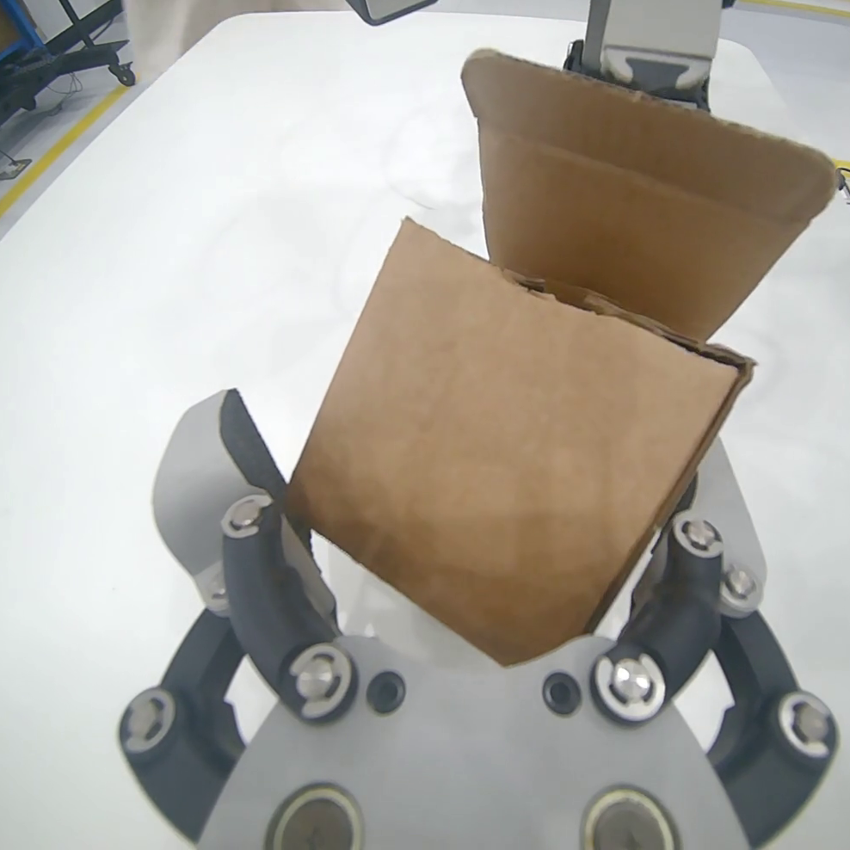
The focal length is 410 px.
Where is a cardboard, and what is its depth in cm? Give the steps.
Position in the image: (510, 425)
Edge pixels: (374, 287), (716, 432)
Apparent size = sqrt((716 - 374)^2 + (432 - 287)^2) = 371 px
Physical size: about 9.1 cm
Distance from the camera = focal length * physical size / apparent size = 410 * 9.1 / 371 = 10.1 cm
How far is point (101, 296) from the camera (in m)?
0.230
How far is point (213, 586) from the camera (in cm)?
7.7
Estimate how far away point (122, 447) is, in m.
0.183
